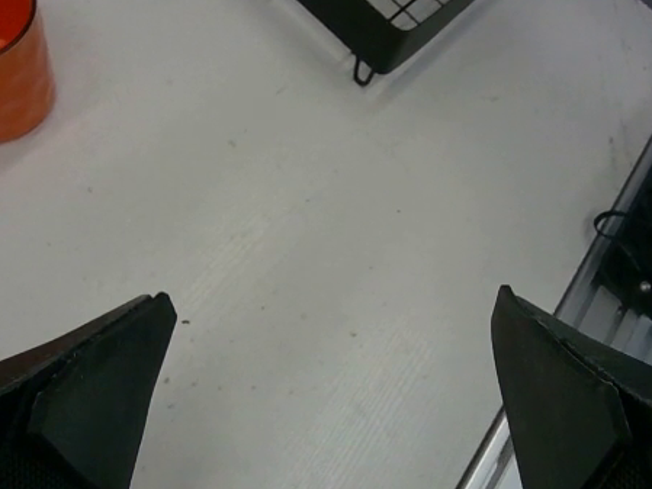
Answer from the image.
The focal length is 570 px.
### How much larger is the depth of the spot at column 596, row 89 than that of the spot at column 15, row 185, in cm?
17.1

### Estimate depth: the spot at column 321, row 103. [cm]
44.2

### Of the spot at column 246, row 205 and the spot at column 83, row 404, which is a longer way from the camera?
spot at column 246, row 205

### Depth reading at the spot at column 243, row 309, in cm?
37.1

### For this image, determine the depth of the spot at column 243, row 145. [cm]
41.1

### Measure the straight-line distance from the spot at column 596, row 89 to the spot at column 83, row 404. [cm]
55.3

